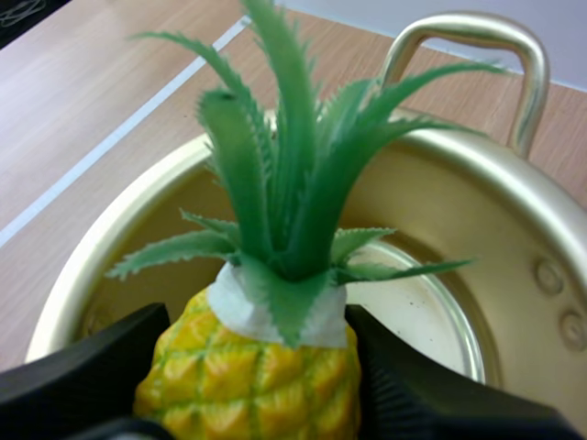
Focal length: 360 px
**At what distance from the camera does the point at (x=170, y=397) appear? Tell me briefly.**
Roughly 7.8 cm.

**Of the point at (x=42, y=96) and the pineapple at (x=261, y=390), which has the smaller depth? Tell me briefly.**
The pineapple at (x=261, y=390), I think.

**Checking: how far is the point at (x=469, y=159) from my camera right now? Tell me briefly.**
Its depth is about 10.8 cm.

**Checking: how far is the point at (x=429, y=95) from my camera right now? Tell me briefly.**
21.5 cm, roughly.

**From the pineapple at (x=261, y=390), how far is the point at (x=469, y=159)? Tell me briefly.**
Looks like 8.8 cm.

